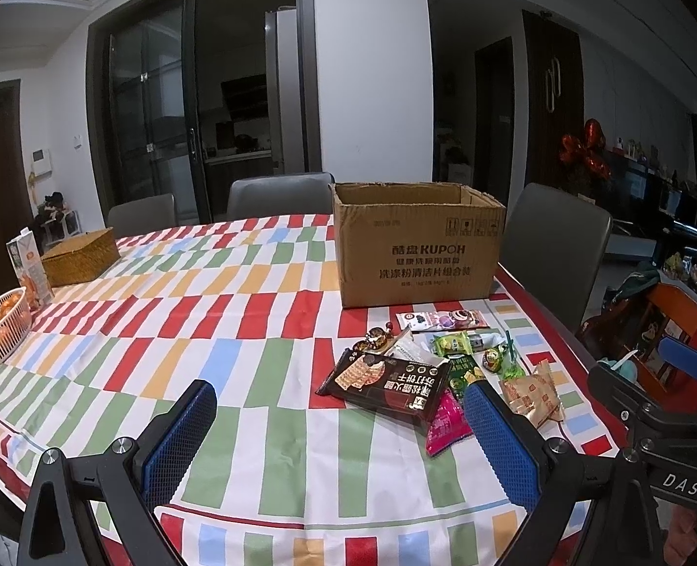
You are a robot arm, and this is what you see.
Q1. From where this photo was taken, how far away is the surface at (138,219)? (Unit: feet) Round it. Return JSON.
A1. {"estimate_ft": 3}

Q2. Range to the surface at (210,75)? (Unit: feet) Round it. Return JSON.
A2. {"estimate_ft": 9}

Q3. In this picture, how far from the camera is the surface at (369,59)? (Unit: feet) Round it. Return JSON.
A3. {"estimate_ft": 4}

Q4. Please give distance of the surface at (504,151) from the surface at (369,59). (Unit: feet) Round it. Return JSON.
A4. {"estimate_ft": 7}

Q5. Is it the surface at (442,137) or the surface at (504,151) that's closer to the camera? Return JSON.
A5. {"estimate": "surface at (504,151)"}

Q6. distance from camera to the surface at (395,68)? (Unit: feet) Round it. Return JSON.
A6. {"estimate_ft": 4}

